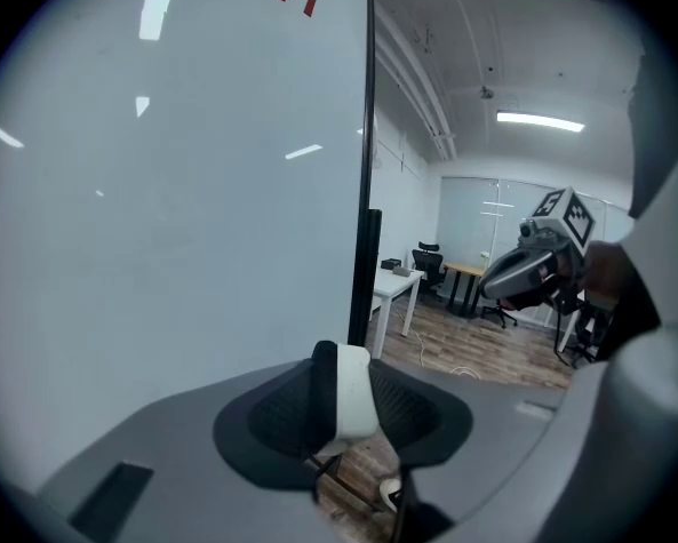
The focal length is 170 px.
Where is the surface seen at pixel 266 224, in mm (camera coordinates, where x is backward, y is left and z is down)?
(-125, 55, -36)

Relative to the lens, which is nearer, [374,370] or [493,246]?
[374,370]

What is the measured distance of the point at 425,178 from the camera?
280.1 cm

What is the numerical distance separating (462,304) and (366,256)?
316.2 cm

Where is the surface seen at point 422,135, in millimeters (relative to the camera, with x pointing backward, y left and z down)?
(-2434, -1477, -2409)

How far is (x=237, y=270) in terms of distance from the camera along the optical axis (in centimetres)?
11.4

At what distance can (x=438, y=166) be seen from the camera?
9.035 feet

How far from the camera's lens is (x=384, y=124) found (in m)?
1.646

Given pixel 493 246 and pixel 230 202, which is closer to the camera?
pixel 230 202

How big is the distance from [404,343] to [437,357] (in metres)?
0.370

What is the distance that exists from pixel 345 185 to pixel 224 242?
0.460 ft

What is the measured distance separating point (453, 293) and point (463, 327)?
79.1cm

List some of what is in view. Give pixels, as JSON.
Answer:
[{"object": "eraser", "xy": [352, 393]}]

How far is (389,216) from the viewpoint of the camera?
2052 millimetres

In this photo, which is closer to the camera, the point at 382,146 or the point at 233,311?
the point at 233,311

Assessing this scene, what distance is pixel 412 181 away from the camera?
2389 mm

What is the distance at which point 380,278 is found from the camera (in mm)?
1411

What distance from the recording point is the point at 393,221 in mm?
2169
